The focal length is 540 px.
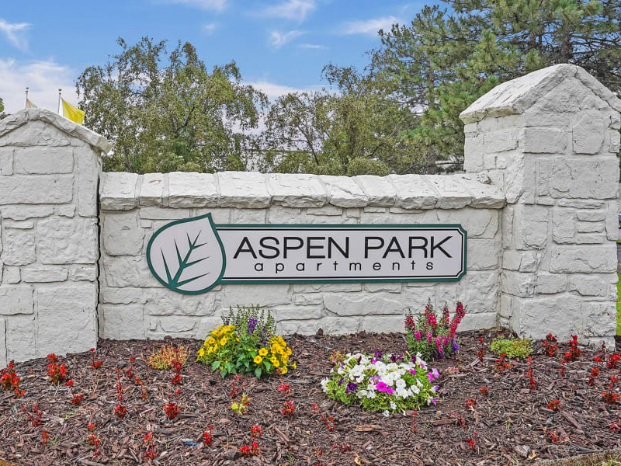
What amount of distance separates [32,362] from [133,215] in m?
1.26

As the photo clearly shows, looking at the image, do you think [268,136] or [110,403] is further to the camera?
[268,136]

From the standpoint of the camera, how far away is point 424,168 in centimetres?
1644

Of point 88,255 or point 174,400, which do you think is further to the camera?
point 88,255

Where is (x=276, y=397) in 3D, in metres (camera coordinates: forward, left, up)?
(3.25, 0.21, -1.00)

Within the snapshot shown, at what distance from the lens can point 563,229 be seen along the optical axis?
4443 mm

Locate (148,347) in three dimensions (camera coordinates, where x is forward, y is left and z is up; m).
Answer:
(3.98, 1.21, -0.86)

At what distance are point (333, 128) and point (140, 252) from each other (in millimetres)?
7731

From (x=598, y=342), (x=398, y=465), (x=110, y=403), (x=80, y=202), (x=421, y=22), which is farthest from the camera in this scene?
(x=421, y=22)

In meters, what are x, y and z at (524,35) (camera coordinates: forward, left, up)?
(12.08, -4.74, 4.38)

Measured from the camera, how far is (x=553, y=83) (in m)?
4.38

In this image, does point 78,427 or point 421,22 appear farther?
point 421,22

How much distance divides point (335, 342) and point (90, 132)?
7.90 ft

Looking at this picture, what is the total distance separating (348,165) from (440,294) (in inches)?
255

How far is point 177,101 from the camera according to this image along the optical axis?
450 inches

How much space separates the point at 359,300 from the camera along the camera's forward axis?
4.39m

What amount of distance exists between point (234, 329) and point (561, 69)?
10.8 feet

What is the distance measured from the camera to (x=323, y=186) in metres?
4.29

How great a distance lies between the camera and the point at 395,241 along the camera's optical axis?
4401 millimetres

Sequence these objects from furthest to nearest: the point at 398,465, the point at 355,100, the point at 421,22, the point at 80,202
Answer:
the point at 421,22 > the point at 355,100 > the point at 80,202 > the point at 398,465

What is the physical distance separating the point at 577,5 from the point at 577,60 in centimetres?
167

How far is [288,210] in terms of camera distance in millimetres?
4196

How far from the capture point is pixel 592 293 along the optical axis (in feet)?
15.0
